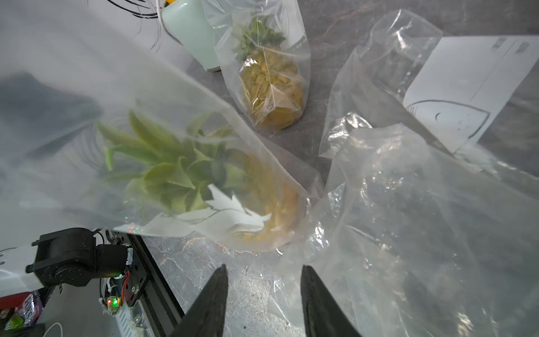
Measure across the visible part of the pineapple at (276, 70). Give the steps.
True span ≈ 8.4 cm
Opposite edges: (240, 77), (297, 67)
Span in pixels = √((297 − 240)² + (77 − 67)²) = 58 px
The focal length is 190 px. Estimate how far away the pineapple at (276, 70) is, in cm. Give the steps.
Depth = focal length × true span / span in pixels = 190 × 8.4 / 58 = 27.5 cm
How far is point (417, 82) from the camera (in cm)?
20.2
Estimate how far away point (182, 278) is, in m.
0.347
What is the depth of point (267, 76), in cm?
26.4
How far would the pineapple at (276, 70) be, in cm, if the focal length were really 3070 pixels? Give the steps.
Depth = focal length × true span / span in pixels = 3070 × 8.4 / 58 = 444.6 cm
